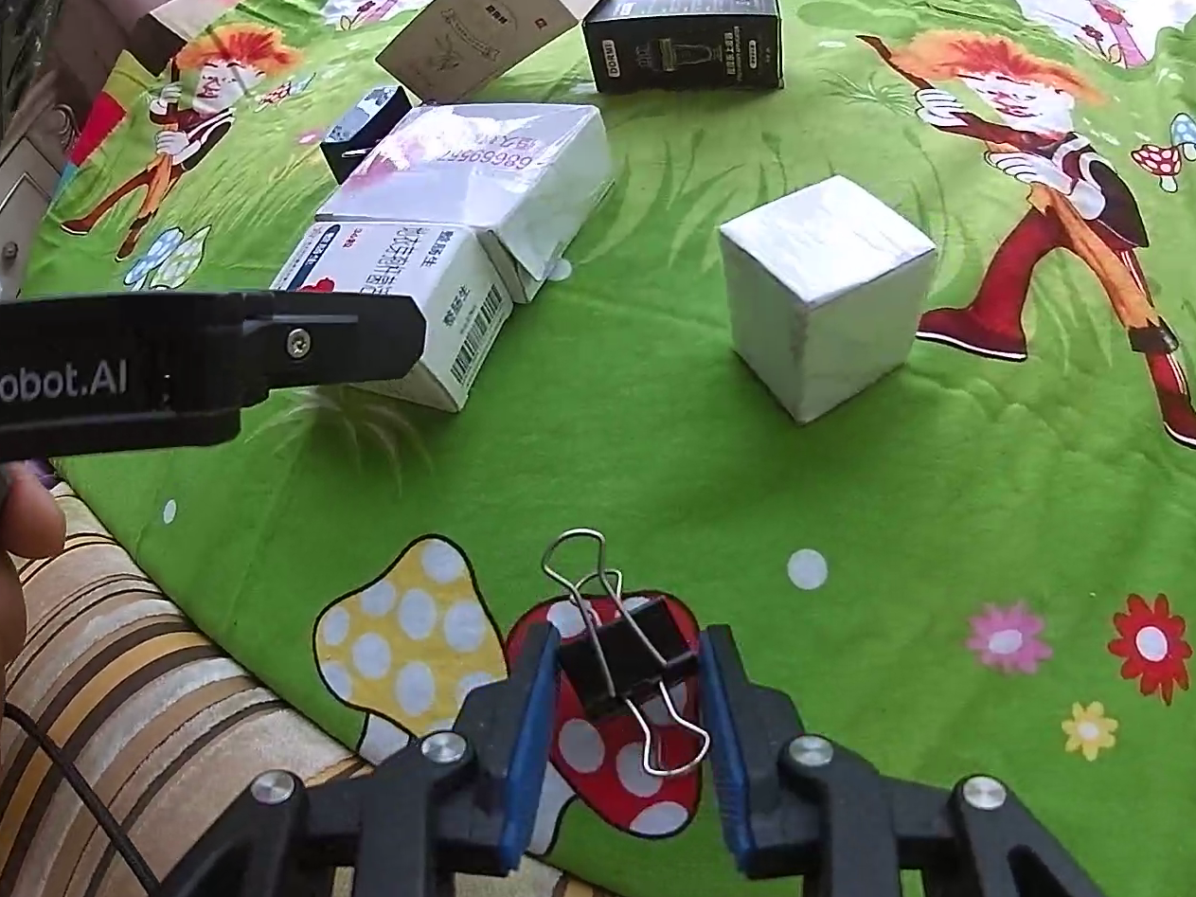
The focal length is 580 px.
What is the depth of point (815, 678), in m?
0.125
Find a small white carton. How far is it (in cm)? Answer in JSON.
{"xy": [830, 276], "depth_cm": 11.0}
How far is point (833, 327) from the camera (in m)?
0.117
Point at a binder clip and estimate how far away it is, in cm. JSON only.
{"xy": [630, 656], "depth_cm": 12.3}
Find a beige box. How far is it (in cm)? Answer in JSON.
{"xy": [467, 49], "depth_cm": 19.8}
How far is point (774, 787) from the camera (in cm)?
7.2
